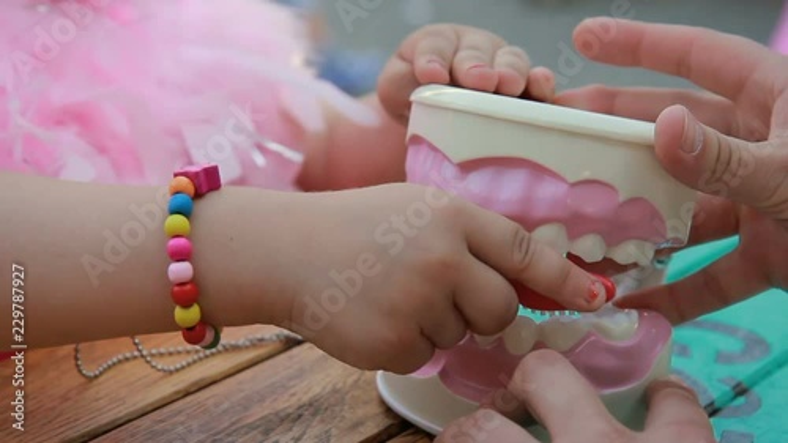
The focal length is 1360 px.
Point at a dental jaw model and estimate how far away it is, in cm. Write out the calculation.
Location: (560, 212)
Edges: (541, 104), (544, 435)
Apparent span = √((544 - 541)² + (435 - 104)²) = 331 px
Real span ≈ 10.3 cm
Distance = focal length · real span / apparent span = 1360 · 10.3 / 331 = 42.3 cm
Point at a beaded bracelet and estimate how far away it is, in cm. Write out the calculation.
Location: (183, 253)
Edges: (186, 167), (191, 344)
Apparent span = √((191 - 186)² + (344 - 167)²) = 177 px
Real span ≈ 5.3 cm
Distance = focal length · real span / apparent span = 1360 · 5.3 / 177 = 40.7 cm
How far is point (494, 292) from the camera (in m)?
0.407
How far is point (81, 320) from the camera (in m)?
0.413
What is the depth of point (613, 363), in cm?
43.9
